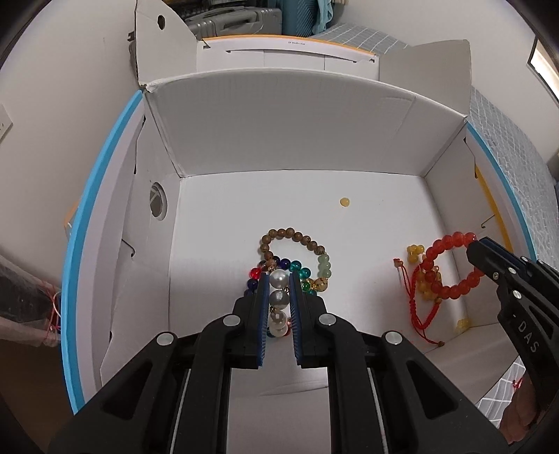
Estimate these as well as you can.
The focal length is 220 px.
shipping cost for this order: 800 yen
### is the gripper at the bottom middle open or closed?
it's slightly open, with a narrow gap between the fingertips.

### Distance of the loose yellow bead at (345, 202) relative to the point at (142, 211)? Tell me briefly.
Estimated: 7.6 inches.

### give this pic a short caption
beaded bracelets in an open box

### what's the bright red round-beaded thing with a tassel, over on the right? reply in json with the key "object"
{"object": "bracelet"}

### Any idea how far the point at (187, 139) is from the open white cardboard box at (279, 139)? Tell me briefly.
~3.4 inches

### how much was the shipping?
the shipping was 800 yen.

